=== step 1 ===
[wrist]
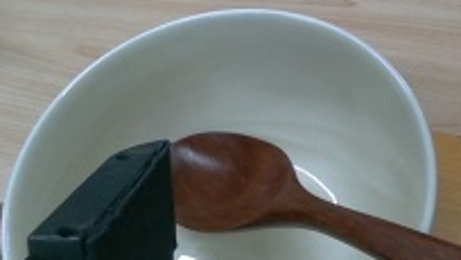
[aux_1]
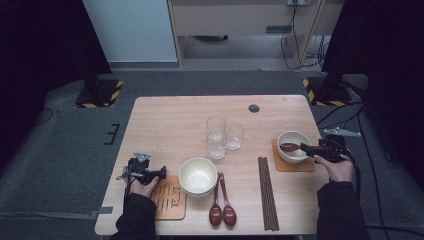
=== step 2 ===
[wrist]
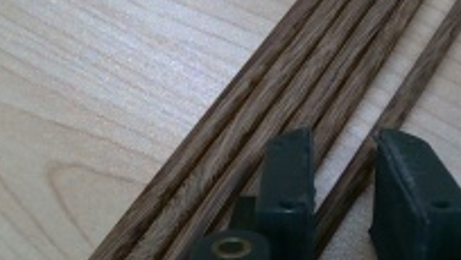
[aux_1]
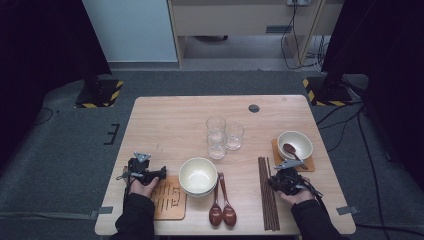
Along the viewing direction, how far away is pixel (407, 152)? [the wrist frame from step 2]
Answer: 8.3 cm.
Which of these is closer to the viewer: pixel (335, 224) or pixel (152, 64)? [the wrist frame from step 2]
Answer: Pixel (335, 224).
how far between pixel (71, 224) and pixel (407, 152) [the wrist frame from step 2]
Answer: 8.0 cm.
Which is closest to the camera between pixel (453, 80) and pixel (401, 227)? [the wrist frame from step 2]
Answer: Pixel (401, 227).
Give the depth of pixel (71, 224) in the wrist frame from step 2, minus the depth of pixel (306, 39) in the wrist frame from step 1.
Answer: -4.3 cm.
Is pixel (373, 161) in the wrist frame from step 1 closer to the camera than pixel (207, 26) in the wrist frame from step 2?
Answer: No.
